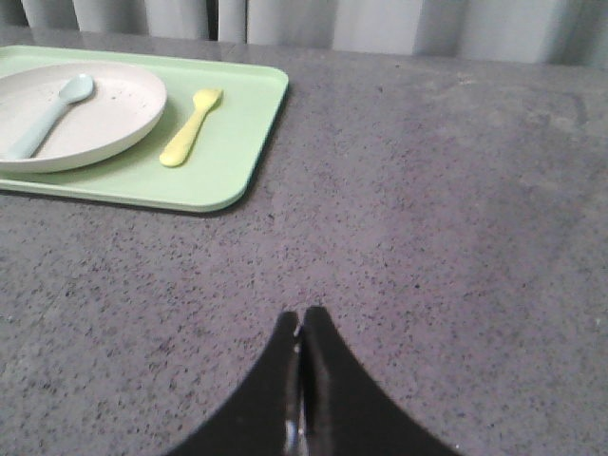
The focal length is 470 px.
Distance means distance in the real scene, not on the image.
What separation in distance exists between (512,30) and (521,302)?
1.431 feet

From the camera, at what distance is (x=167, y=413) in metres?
0.249

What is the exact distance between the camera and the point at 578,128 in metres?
0.489

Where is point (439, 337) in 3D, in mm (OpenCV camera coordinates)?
(85, 74, 289)

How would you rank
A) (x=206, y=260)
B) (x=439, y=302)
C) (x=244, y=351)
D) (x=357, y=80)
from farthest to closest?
(x=357, y=80), (x=206, y=260), (x=439, y=302), (x=244, y=351)

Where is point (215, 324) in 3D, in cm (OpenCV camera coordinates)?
(-5.4, 6.7, 29.3)

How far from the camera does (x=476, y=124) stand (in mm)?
493

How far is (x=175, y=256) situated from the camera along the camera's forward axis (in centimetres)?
33.8

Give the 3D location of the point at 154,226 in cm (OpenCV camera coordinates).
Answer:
(-11.3, 0.7, 36.2)

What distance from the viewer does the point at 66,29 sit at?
0.679m

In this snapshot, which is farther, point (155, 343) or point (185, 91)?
point (185, 91)

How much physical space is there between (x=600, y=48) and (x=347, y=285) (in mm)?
524

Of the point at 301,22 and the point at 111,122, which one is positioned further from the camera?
the point at 301,22

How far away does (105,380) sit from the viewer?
0.863 feet

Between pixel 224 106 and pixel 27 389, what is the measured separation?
337 mm

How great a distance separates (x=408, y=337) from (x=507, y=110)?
0.340 meters

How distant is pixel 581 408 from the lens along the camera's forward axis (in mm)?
255

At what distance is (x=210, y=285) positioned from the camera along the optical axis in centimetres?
31.7

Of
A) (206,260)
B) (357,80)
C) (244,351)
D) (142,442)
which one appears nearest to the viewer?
(142,442)

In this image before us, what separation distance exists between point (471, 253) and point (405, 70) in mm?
328

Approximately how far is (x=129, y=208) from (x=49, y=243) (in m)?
0.062

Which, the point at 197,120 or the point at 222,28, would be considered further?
the point at 222,28

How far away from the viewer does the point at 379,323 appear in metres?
0.296
